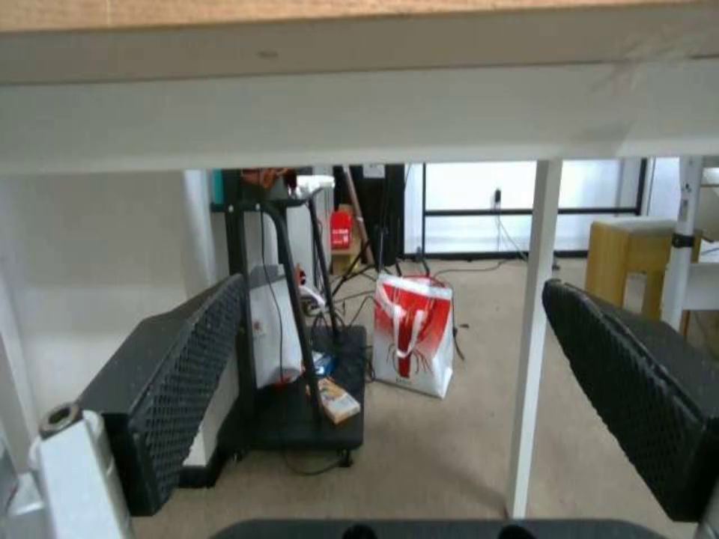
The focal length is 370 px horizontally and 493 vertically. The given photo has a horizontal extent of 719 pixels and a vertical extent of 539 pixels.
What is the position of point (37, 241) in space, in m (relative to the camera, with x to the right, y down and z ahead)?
(-0.806, -0.061, 0.902)

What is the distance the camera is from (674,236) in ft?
3.912

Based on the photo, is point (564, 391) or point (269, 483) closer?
point (269, 483)

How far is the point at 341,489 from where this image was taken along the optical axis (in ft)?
3.377

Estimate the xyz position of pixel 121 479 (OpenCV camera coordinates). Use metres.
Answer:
(-0.046, 0.030, 0.070)

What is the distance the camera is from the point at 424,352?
4.444 ft

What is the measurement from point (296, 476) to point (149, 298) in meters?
0.549

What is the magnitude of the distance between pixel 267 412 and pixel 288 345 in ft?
0.560

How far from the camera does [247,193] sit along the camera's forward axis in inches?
40.05

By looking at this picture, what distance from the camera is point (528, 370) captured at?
0.805 m

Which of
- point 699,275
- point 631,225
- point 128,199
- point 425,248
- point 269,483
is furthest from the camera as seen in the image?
point 425,248

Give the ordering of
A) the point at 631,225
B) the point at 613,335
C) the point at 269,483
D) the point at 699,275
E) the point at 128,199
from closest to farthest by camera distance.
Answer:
1. the point at 613,335
2. the point at 128,199
3. the point at 269,483
4. the point at 699,275
5. the point at 631,225

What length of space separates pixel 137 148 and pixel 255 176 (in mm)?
776

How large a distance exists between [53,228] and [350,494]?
3.001 feet

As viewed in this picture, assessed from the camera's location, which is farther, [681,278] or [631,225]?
[631,225]

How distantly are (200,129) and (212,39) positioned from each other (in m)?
0.092

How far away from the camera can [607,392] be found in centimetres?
9.5

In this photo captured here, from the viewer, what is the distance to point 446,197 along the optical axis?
2983mm

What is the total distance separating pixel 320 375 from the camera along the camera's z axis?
52.29 inches

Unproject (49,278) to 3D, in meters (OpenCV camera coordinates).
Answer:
(-0.789, 0.008, 0.920)

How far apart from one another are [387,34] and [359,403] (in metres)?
1.114

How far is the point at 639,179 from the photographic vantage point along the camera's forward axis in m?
2.626

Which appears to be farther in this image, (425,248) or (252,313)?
(425,248)
